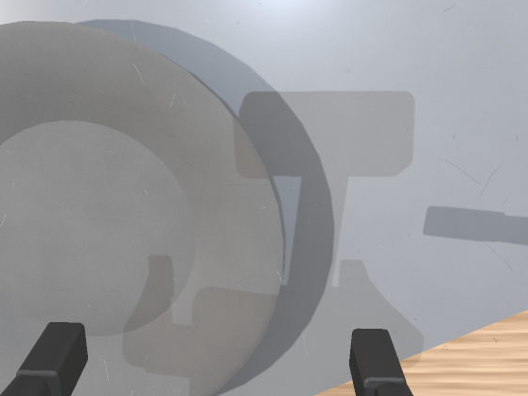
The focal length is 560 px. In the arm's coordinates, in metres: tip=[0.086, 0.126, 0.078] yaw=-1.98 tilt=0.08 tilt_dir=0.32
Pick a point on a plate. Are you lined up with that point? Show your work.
Plate: pixel (108, 222)
Where the gripper would land: (249, 222)
Offset right in the image ≈ -0.062 m
Offset up in the image ≈ -0.007 m
Image right, in the arm's axes = (cos(yaw), sin(yaw)) = (cos(-1.98), sin(-1.98)) = (-0.398, -0.917)
Image up, in the arm's axes = (-sin(yaw), cos(yaw)) = (0.917, -0.398)
Move = offset right · image right + offset up · image up = -0.062 · (-0.398, -0.917) + (-0.007) · (0.917, -0.398) = (0.018, 0.060) m
New position = tip + move = (0.086, 0.126) + (0.018, 0.060) = (0.104, 0.186) m
Length of the move = √(0.018² + 0.060²) = 0.063 m
Lined up (within 0.02 m)? 0.063 ≥ 0.02, so no
